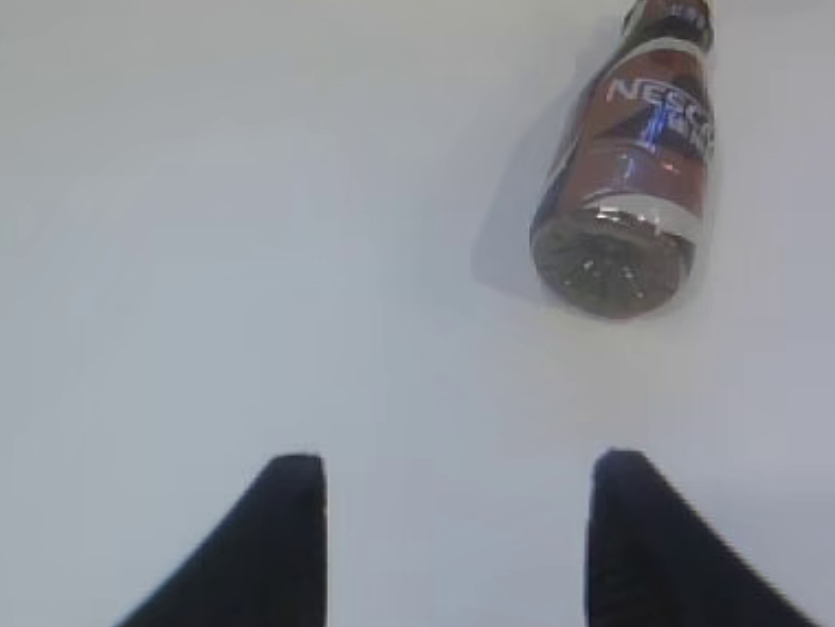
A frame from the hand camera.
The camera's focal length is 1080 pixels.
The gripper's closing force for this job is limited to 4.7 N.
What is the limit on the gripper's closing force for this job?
4.7 N.
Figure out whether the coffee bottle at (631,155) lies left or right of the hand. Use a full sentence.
Aligning the TCP with the coffee bottle at (631,155) requires a shift to the right.
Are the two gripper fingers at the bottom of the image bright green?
No, they are black.
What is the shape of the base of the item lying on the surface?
The base is round.
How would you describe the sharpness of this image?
Somewhat soft and blurry.
